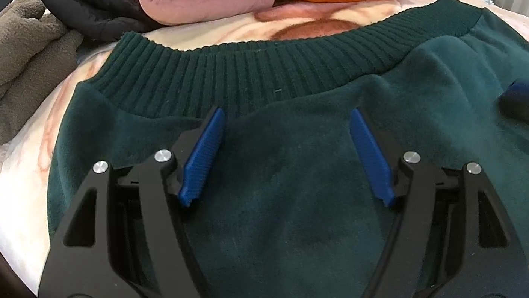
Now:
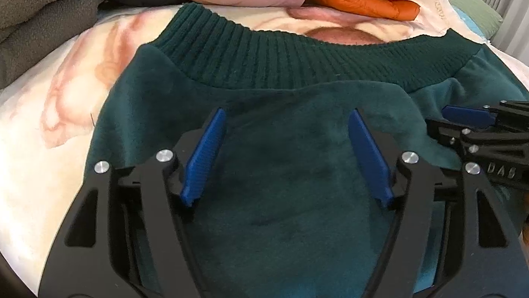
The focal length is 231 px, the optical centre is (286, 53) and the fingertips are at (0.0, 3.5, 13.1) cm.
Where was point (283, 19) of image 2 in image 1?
[248, 26]
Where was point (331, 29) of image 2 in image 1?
[303, 25]
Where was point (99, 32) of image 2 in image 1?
[79, 74]
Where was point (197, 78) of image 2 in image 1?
[132, 112]
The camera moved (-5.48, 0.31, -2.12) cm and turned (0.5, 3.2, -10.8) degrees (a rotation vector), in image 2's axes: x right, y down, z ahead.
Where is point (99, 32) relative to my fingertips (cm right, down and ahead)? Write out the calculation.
Match in image 1: (79, 74)
Lens distortion: too large to triangulate
Depth by eye ≈ 22.5 cm
Right of the camera ≈ -24.1 cm
Down from the camera ≈ -2.7 cm
Offset = (right, down, depth) − fingertips = (-24.1, -2.7, 22.5) − (0.0, 3.5, 13.1) = (-24.1, -6.2, 9.4) cm
Between the fingers? no
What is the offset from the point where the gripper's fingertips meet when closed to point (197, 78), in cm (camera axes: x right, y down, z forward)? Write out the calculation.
Match in image 1: (132, 112)
Lens distortion: too large to triangulate
Depth by eye ≈ 13.6 cm
Right of the camera ≈ -5.5 cm
Down from the camera ≈ 1.6 cm
Offset = (right, down, depth) − fingertips = (-5.5, 1.6, 13.6) − (0.0, 3.5, 13.1) = (-5.5, -1.9, 0.5) cm
Between the fingers? no
